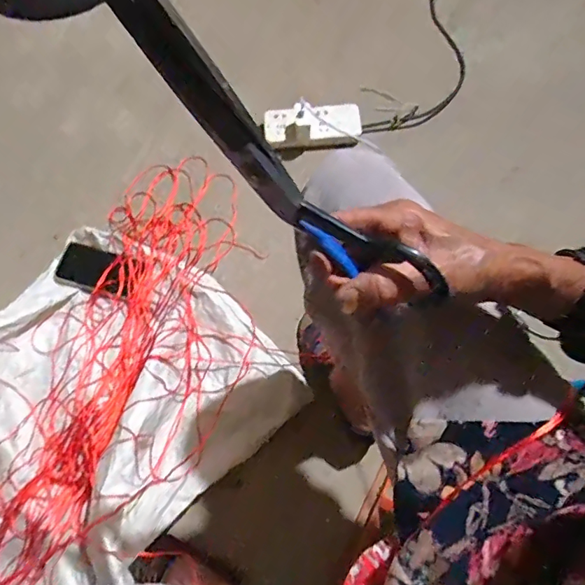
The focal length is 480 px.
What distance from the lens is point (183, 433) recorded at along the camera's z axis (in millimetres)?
776

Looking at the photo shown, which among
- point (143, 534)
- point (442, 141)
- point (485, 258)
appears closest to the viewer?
point (485, 258)

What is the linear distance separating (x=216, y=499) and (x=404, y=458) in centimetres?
44.1

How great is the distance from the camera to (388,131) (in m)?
1.009

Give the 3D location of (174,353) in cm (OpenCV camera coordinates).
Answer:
(-19.8, 10.2, 80.0)

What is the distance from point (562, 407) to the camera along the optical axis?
0.388 m

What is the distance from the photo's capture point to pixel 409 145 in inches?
40.91

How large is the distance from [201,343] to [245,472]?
0.225 meters

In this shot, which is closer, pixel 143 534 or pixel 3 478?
pixel 143 534

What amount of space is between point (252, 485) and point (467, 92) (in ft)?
2.699

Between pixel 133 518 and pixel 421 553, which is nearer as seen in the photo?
pixel 421 553

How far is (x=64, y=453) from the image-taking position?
76.2 cm

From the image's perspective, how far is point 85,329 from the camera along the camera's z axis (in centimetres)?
83.8

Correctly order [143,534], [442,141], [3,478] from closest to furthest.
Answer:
[143,534] → [3,478] → [442,141]

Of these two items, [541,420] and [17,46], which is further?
[17,46]

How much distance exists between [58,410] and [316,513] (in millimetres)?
457

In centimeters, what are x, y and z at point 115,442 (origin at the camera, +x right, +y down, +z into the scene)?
(-25.5, 21.7, 68.8)

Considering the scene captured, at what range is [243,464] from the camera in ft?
2.544

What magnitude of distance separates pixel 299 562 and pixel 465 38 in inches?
48.81

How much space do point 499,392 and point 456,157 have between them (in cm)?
80.3

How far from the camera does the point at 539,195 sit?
1070 millimetres

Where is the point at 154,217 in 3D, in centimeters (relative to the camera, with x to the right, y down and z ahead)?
(-26.6, -14.4, 92.2)

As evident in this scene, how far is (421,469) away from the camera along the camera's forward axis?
396 millimetres
